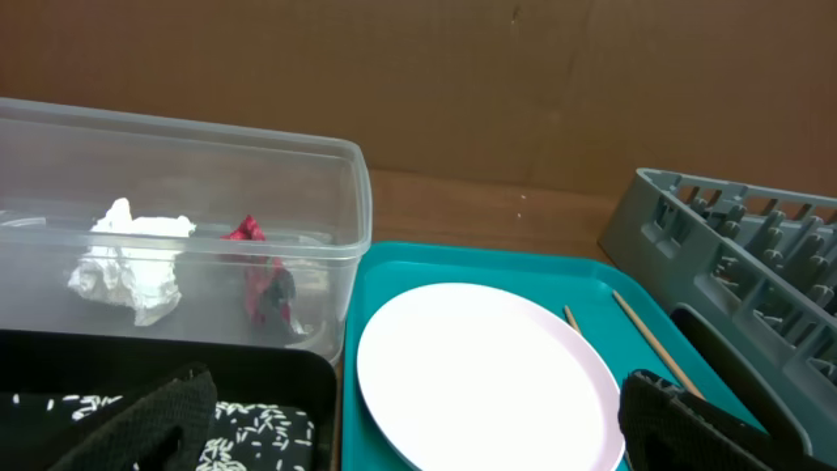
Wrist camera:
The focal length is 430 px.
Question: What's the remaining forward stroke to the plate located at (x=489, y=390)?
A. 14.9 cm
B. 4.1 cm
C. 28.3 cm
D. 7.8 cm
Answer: A. 14.9 cm

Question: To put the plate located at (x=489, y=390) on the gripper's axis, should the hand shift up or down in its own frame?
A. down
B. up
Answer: A. down

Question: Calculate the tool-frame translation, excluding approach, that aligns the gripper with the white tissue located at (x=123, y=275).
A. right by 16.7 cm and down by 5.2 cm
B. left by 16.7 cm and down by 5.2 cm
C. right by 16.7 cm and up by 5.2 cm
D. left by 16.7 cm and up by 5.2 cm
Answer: B. left by 16.7 cm and down by 5.2 cm

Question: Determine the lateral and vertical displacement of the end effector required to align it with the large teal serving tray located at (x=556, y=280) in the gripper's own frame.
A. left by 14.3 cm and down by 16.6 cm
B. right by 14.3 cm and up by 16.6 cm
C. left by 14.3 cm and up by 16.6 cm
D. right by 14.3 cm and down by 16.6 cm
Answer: D. right by 14.3 cm and down by 16.6 cm

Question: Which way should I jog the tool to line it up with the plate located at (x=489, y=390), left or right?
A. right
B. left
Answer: A. right

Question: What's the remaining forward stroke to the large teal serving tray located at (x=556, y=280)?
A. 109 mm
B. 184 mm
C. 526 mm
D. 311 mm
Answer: D. 311 mm

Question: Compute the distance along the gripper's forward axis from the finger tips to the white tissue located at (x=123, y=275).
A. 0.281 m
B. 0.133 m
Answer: B. 0.133 m

